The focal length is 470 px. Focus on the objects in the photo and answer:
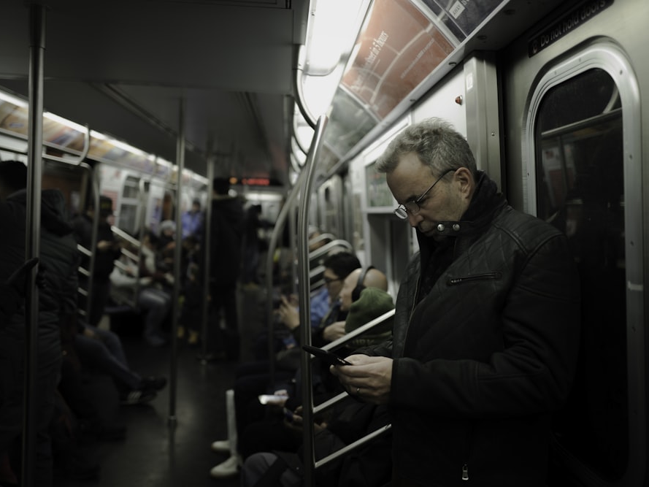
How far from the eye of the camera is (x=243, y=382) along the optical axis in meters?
3.27

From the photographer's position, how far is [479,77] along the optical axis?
1751 mm

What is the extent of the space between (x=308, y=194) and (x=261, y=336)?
281cm

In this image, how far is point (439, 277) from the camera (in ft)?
4.27

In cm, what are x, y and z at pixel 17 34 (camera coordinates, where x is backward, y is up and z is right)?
(-191, 86, -127)

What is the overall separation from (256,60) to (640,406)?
6.57 feet

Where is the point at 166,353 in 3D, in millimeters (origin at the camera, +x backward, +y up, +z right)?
(-5891, -1400, -2011)

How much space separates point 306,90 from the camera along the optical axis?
321 centimetres

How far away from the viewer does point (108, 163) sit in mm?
6702

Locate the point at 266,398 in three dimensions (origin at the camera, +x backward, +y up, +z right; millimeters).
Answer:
(-2738, -911, -344)

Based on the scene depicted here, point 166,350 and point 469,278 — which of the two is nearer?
point 469,278

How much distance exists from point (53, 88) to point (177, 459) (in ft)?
8.64

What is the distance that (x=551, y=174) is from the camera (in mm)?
1512

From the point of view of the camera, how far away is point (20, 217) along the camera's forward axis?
7.11 feet

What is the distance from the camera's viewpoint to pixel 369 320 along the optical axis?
2.22 m

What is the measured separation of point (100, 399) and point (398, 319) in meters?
3.59

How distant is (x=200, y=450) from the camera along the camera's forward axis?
3349 mm

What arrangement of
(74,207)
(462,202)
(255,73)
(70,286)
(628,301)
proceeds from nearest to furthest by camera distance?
(628,301)
(462,202)
(255,73)
(70,286)
(74,207)

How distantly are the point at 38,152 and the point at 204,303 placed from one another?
12.2ft

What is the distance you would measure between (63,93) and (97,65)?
3.68 feet

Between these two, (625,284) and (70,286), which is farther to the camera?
(70,286)

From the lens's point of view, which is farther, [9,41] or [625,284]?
[9,41]

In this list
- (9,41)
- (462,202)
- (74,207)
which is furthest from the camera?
(74,207)
